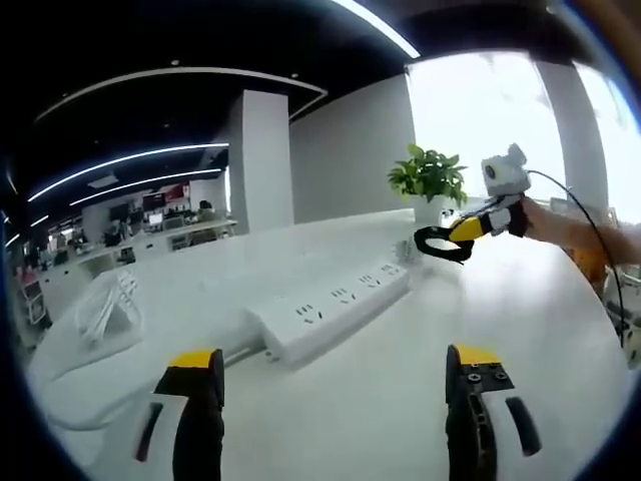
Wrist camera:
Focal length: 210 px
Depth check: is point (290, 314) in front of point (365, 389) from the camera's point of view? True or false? false
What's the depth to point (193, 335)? 19.0 cm
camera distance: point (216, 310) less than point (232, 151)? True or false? true
